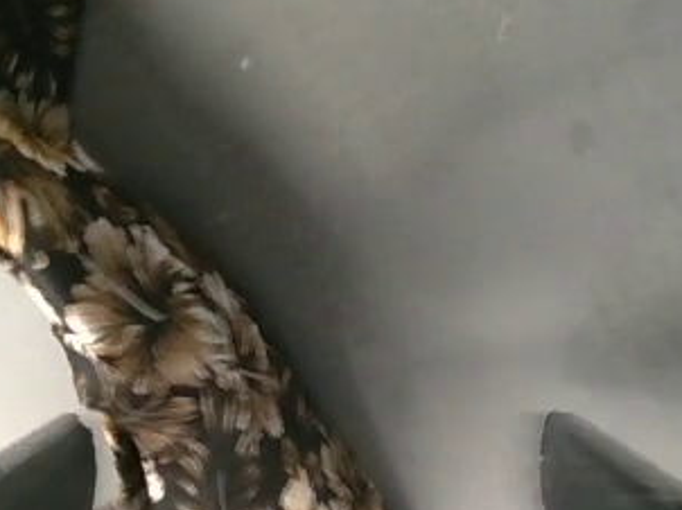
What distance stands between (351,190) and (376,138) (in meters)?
0.012

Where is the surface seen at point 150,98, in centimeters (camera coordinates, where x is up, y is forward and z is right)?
(2.8, 16.0, -3.4)

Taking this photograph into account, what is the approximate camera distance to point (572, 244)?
5.47 inches

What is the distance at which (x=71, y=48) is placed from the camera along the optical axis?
15.8 cm

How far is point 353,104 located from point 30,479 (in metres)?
0.074

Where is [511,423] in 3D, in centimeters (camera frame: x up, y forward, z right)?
(-3.3, 16.9, 3.3)

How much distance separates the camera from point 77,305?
137mm

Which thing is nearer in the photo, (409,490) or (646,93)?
(646,93)

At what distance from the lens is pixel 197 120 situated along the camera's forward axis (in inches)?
6.24

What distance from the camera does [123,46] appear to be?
0.156 m

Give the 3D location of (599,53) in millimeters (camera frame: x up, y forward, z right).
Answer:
(27, 119, 34)

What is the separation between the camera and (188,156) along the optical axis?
0.541 ft

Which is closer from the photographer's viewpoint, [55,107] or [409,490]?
[55,107]

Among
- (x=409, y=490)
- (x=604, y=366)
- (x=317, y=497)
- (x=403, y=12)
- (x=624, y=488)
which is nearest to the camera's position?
(x=624, y=488)

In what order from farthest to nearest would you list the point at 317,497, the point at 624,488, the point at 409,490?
the point at 409,490 → the point at 317,497 → the point at 624,488

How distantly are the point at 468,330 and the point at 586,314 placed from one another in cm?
2.3

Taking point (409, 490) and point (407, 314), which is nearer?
point (407, 314)

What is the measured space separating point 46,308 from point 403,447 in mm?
86

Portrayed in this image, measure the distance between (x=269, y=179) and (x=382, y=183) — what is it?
2.2cm

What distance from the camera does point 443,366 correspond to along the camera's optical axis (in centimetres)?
16.8

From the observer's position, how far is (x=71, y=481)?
0.116m

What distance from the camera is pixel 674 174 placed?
0.125 metres

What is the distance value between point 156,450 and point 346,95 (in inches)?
2.64
